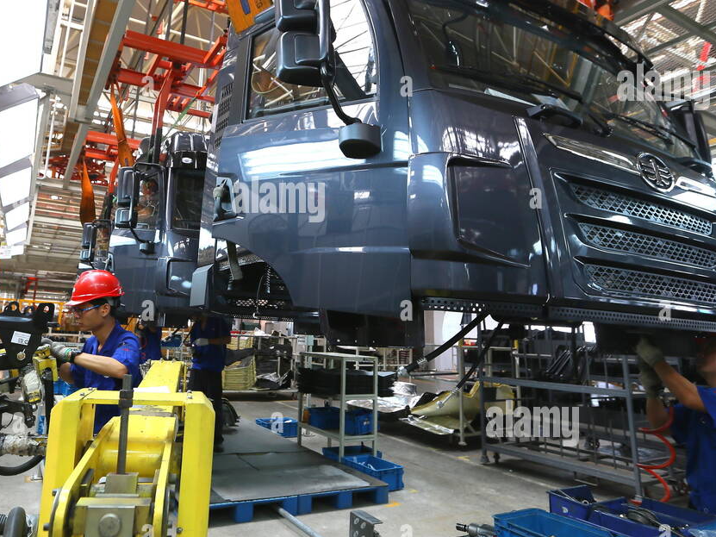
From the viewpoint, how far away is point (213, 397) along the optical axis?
566 cm

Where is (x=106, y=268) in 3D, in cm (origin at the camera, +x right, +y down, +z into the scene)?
(-433, 0, 791)

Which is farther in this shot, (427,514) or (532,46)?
(427,514)

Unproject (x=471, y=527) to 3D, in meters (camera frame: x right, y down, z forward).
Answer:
(0.60, 1.43, 2.97)

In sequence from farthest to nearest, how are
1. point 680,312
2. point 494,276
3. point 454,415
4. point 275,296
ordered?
1. point 454,415
2. point 275,296
3. point 680,312
4. point 494,276

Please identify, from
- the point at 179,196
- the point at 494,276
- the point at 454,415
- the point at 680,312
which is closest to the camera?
the point at 494,276

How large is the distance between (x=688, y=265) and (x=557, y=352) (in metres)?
6.42

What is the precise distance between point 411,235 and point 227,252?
1537mm

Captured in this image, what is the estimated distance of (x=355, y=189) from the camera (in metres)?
2.50

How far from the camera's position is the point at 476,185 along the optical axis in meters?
2.27

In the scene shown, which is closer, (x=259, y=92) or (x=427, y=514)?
(x=259, y=92)

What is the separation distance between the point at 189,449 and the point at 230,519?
2.69 m

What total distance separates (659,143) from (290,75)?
2.54m

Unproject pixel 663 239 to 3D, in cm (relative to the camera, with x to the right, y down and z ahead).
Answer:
(154, -16, 285)

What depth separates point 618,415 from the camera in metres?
7.16

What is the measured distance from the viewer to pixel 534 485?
5.96m

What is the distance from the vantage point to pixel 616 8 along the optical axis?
5752 millimetres

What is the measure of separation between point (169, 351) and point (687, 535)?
443 inches

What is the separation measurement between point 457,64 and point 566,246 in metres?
1.09

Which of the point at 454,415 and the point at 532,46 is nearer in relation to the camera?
the point at 532,46

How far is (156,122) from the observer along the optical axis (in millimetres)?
7435

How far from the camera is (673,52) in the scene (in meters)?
6.97

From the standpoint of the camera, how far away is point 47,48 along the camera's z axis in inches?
161
